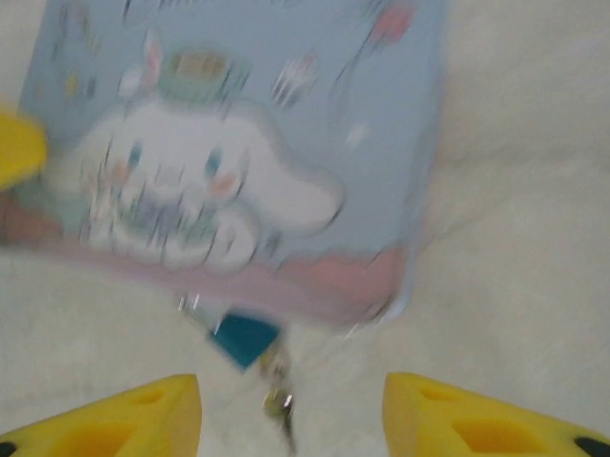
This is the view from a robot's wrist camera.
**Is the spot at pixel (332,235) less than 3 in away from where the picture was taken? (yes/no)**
no

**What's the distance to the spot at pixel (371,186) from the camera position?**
128 mm

